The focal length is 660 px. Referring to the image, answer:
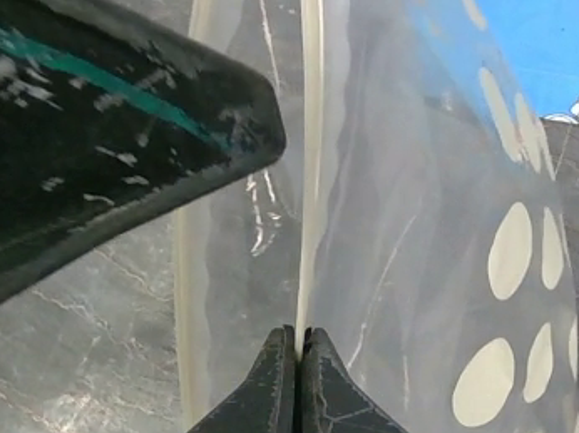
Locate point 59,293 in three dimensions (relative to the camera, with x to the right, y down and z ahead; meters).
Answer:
(-0.126, 0.042, 0.358)

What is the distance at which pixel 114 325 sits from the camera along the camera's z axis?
352 millimetres

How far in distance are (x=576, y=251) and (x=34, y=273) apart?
0.318 metres

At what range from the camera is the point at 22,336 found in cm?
35.4

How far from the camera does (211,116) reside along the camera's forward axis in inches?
3.45

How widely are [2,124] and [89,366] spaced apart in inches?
11.68

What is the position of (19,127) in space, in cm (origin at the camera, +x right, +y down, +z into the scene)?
(-3.1, -1.0, 7.7)

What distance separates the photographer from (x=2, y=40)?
0.073 metres

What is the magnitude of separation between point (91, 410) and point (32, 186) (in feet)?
0.964

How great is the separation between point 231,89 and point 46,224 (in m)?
0.029

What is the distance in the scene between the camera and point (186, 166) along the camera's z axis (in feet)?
0.289

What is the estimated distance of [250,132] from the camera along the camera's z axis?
9.1cm

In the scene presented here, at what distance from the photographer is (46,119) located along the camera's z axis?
0.256ft

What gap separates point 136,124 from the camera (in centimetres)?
8.3

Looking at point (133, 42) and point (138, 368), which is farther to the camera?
point (138, 368)

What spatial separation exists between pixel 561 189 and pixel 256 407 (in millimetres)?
299

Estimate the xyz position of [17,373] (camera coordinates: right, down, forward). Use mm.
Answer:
(-147, 85, 350)

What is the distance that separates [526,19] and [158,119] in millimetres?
335

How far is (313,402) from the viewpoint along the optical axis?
0.097 m
